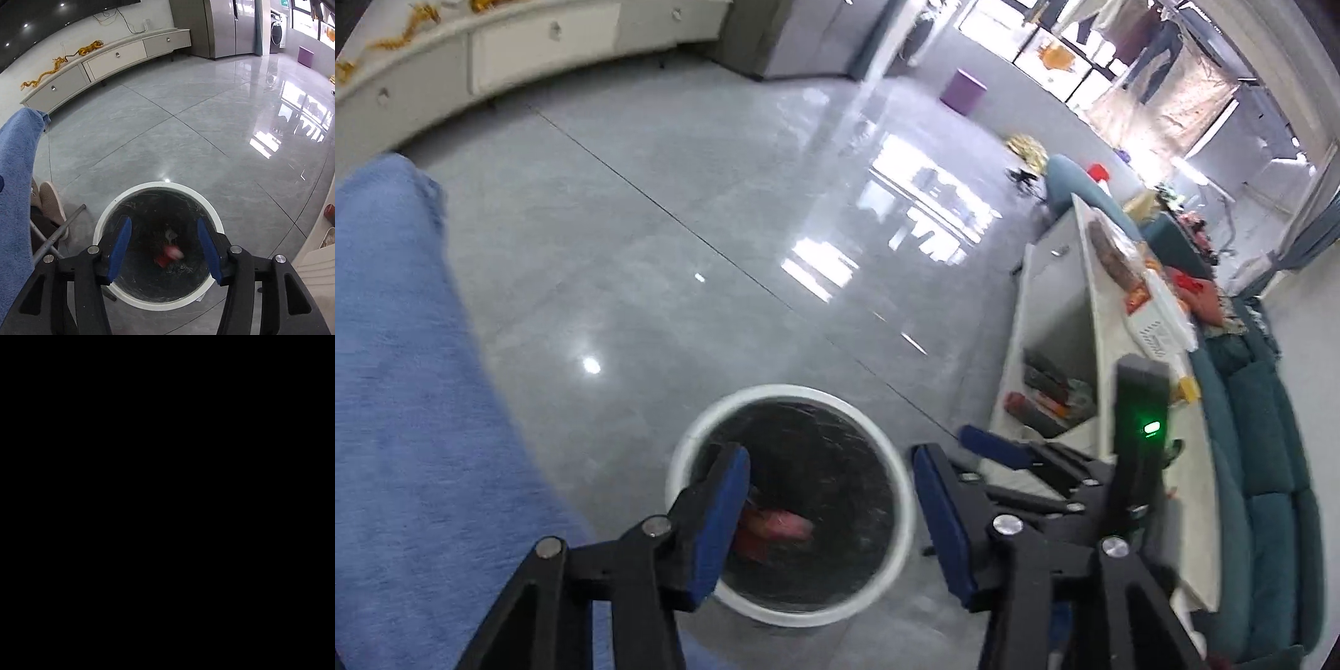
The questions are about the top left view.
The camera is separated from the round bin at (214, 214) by 28.6 cm.
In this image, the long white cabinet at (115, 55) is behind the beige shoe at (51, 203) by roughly 60.7 cm.
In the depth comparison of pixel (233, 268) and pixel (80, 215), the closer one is pixel (233, 268).
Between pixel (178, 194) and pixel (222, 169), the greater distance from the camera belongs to pixel (222, 169).
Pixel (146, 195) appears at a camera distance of 34.9 cm.
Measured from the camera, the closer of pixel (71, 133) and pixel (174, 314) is pixel (174, 314).
